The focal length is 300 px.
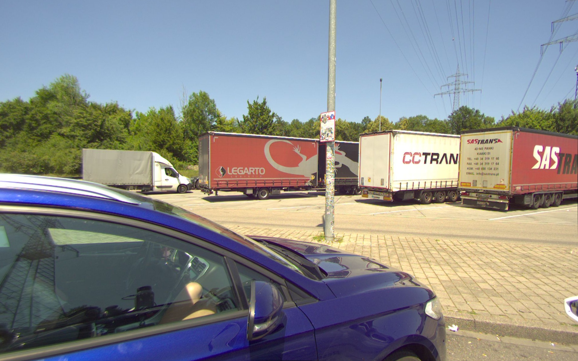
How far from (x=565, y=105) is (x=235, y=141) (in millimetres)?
40739

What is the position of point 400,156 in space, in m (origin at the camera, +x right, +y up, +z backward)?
(5.99, 1.39, -16.21)

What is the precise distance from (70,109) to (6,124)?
9459 mm

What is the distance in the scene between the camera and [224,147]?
58.2 feet

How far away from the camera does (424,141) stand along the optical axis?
1707cm

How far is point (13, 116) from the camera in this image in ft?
123

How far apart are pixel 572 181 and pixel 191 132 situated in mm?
39023

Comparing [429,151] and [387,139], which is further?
[429,151]

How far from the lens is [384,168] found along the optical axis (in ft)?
52.9

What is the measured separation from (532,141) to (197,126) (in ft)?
119

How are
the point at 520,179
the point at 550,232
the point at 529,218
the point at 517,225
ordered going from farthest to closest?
1. the point at 520,179
2. the point at 529,218
3. the point at 517,225
4. the point at 550,232

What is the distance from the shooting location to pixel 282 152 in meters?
19.8

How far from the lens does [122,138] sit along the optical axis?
38782 millimetres

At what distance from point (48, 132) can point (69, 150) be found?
589 inches

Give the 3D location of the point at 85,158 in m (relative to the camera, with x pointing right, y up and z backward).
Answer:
(-14.01, 1.60, -20.18)

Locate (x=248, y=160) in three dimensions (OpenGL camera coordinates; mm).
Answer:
(-2682, 1355, -18519)

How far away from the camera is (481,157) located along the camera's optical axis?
599 inches

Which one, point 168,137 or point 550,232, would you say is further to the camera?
point 168,137

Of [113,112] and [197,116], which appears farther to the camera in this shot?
[113,112]

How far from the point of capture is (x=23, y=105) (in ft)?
128

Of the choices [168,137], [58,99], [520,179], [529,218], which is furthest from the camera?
[58,99]

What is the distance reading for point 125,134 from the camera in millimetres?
38532

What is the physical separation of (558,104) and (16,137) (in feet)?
218
